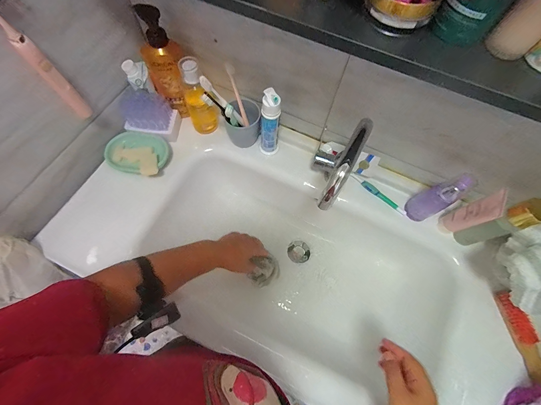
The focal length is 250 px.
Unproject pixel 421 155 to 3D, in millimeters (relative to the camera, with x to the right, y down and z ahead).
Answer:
(304, -95, 510)

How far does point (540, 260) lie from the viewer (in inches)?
15.51

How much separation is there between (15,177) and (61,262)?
0.577 ft

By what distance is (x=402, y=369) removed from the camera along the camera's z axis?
1.233 feet

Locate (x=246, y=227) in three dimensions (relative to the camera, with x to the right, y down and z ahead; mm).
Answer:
(-61, 64, 647)

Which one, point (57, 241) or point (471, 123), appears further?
point (57, 241)

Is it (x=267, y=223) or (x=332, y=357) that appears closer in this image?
(x=332, y=357)

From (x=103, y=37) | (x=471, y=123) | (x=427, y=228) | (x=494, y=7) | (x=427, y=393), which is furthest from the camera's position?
(x=427, y=228)

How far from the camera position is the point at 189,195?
23.92 inches

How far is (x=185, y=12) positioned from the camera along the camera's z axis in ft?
1.511

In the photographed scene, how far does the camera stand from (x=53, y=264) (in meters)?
0.489

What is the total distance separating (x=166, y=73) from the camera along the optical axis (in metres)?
0.526

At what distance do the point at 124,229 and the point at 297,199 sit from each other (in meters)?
0.405

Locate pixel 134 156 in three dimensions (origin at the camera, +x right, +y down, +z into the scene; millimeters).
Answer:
(-307, -103, 571)

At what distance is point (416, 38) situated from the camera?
275 millimetres

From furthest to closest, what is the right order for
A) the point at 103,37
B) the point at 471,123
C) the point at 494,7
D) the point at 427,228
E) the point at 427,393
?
the point at 427,228, the point at 103,37, the point at 471,123, the point at 427,393, the point at 494,7

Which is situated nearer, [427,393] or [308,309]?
[427,393]

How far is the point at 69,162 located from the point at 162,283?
0.359 metres

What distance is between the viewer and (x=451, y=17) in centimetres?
25.3

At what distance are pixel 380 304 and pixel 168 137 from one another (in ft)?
2.112

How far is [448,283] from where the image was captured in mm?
547

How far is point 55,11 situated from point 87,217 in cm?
37.3

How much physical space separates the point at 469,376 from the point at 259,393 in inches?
18.07
